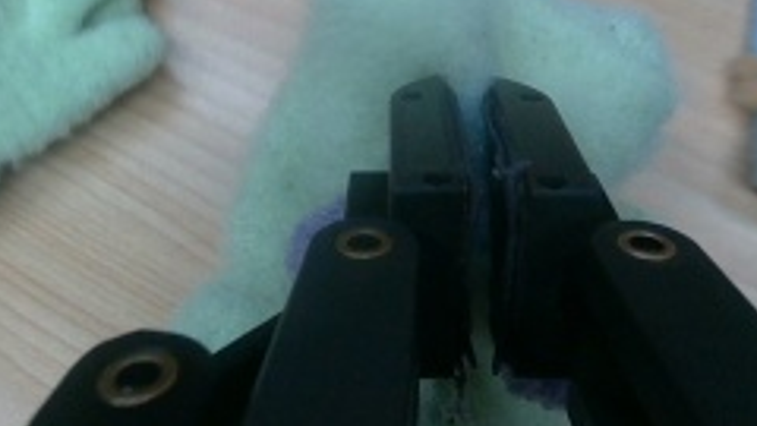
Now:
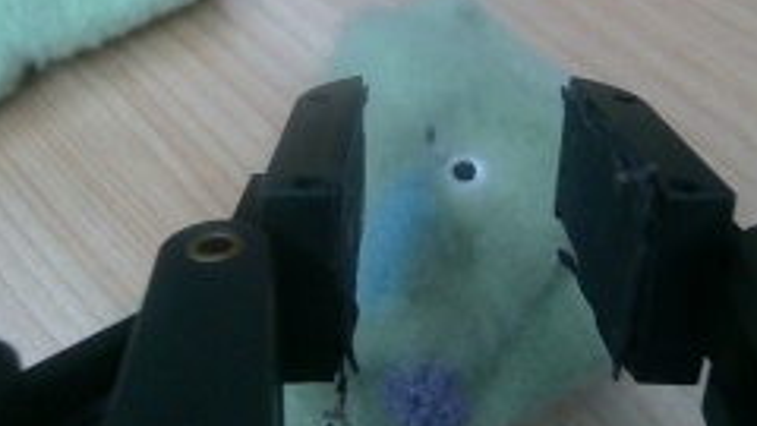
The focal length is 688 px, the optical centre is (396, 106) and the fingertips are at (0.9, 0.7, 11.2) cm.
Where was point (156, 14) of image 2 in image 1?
[117, 94]
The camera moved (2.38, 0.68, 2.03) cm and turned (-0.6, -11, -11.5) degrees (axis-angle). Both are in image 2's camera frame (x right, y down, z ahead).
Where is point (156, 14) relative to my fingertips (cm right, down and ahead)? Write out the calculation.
In image 1: (117, 94)
Lens distortion: small
Without the rotation = (117, 94) rotated by (0.6, 11, 11.5) degrees = (269, 48)
Disparity in x = 269 - 156 = 113 px
Pixels from centre = 269 - 396 = -127 px
Depth = (focal length * move right - pixels from centre * move ahead) / disparity = (688 * 2.38 - (-127) * 2.03) / 113 = (1637.44 - (-257.81)) / 113 = 1895.25 / 113 = 16.8 cm
Right of the camera = (x - centre x) * depth / focal length = (156 - 396) * 16.8 / 688 = -5.9 cm
Down from the camera = (y - centre y) * depth / focal length = (14 - 106) * 16.8 / 688 = -2.2 cm
Offset = (right, down, depth) - fingertips = (-5.9, -2.2, 16.8) - (0.9, 0.7, 11.2) = (-6.8, -2.9, 5.6) cm
Is that point where the fingertips would close? no
